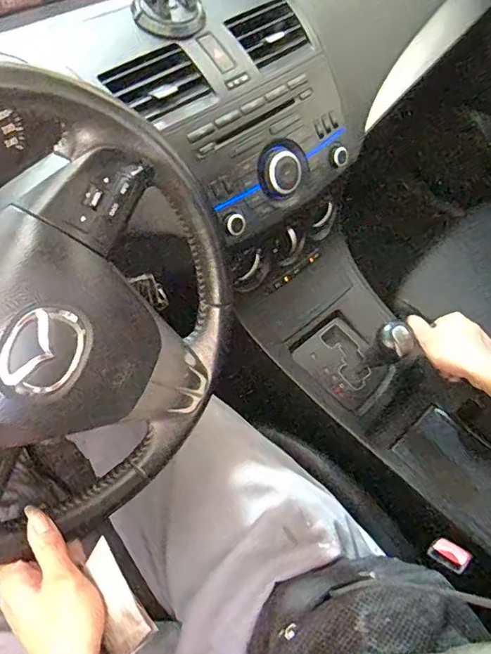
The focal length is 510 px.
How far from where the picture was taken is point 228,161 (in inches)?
22.42

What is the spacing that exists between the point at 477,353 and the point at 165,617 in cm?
47.1

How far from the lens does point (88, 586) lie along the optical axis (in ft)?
1.289

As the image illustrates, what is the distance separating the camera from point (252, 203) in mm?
596

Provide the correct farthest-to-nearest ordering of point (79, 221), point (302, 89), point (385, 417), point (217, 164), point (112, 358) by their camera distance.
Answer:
point (385, 417), point (302, 89), point (217, 164), point (112, 358), point (79, 221)

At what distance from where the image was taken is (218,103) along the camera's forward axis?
564mm

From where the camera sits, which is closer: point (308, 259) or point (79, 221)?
point (79, 221)

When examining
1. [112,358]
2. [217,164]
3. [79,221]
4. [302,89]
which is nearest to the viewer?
[79,221]

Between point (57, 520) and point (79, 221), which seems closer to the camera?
point (79, 221)

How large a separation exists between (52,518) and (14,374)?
14.7cm

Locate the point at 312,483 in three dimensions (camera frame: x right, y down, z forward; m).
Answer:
(0.079, 0.184, 0.600)

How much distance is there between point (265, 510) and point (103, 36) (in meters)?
0.549

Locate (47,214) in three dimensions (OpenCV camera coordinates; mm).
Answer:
(-139, -79, 357)

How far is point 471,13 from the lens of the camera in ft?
3.241

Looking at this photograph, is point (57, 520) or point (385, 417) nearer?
point (57, 520)

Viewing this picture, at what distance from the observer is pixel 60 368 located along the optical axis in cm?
37.4

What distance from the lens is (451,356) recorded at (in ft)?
1.954

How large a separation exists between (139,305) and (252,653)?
33.5cm

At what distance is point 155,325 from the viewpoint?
1.441ft

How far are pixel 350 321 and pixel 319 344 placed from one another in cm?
6.4

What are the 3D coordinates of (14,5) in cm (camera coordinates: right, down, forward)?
(-28.8, -40.1, 63.6)

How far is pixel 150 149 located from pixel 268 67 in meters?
0.299

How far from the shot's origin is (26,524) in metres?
0.412
